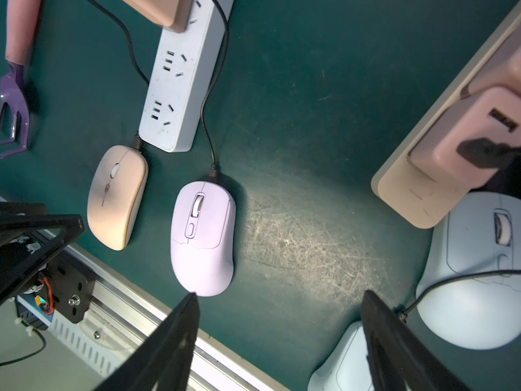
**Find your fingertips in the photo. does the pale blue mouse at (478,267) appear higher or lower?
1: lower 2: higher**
2: higher

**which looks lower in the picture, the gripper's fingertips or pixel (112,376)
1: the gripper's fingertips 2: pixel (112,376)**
2: pixel (112,376)

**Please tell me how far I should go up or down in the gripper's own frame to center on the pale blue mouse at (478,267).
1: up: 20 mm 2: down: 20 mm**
2: down: 20 mm

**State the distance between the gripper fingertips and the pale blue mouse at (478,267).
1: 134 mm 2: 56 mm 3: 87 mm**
1: 134 mm

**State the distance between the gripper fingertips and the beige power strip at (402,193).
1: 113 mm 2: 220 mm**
1: 113 mm

